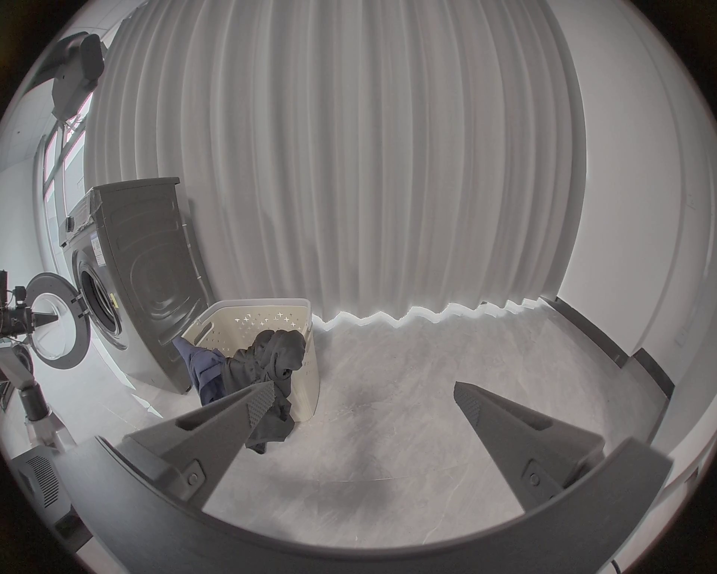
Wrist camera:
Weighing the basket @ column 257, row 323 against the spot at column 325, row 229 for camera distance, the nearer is the basket @ column 257, row 323.
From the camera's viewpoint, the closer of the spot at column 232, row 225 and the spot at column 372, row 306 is the spot at column 232, row 225.
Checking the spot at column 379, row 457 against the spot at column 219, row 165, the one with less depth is the spot at column 379, row 457.
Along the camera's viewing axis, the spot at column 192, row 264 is 71.7 cm out.
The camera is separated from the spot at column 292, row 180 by 77.7 cm.
